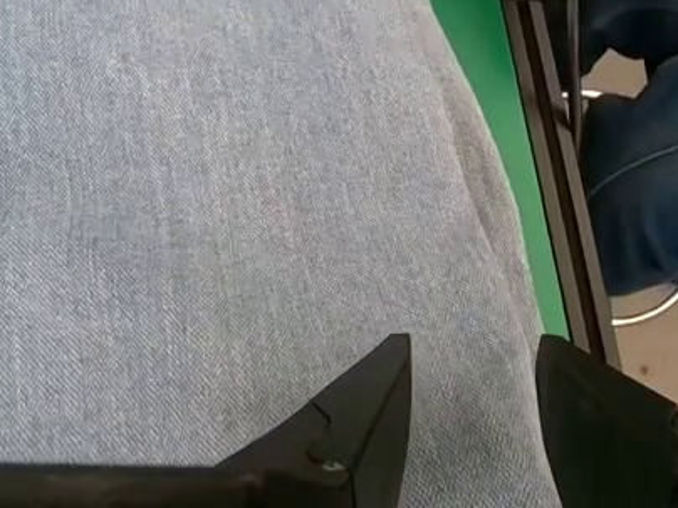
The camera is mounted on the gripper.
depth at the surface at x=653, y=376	96.6cm
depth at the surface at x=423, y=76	17.6cm
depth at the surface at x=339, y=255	15.2cm
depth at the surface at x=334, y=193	15.8cm
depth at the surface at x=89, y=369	13.5cm
